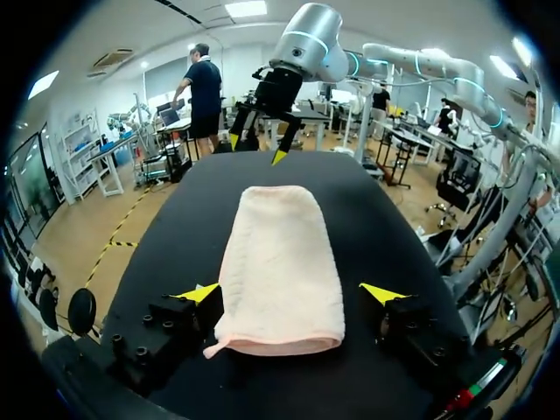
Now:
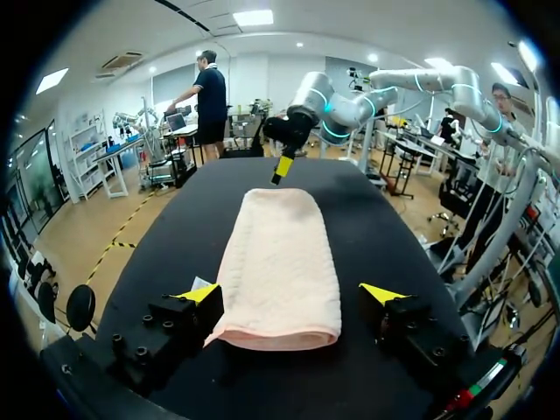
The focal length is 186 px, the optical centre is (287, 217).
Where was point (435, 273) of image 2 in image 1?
[434, 268]
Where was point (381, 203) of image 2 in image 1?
[380, 198]
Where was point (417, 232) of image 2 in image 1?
[415, 223]
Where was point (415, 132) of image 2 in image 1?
[411, 122]
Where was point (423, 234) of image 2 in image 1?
[420, 224]
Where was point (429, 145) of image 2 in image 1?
[425, 135]
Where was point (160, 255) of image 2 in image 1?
[159, 260]
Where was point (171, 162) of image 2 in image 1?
[166, 157]
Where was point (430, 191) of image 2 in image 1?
[426, 181]
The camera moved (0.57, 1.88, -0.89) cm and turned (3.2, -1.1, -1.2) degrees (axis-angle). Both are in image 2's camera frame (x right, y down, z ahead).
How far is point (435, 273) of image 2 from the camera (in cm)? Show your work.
Match in image 1: (434, 268)
Lens distortion: too large to triangulate
Depth ≈ 29.8 cm
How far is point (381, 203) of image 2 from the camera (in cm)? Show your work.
Match in image 1: (380, 198)
Lens distortion: too large to triangulate
Depth ≈ 51.4 cm
